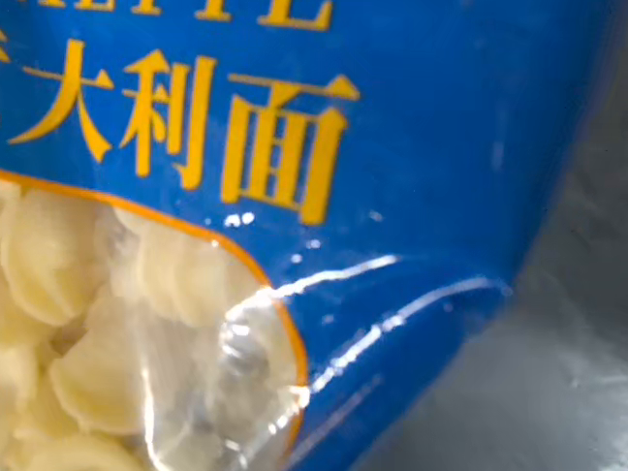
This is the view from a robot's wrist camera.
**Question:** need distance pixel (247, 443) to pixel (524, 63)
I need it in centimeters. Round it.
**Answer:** 5 cm.

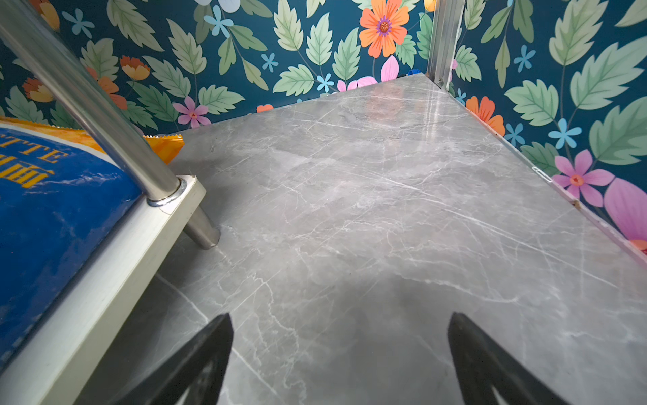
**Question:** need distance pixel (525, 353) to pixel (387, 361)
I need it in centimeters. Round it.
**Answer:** 9 cm.

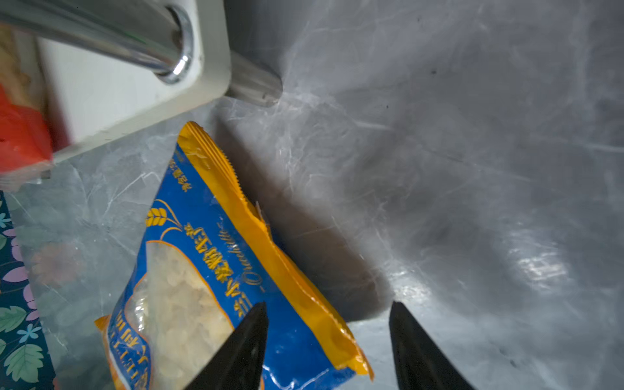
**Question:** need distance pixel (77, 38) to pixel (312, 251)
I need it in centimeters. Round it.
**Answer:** 14 cm.

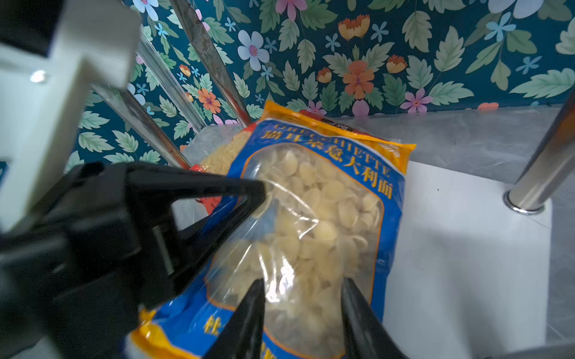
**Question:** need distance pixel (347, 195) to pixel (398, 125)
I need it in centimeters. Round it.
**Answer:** 34 cm.

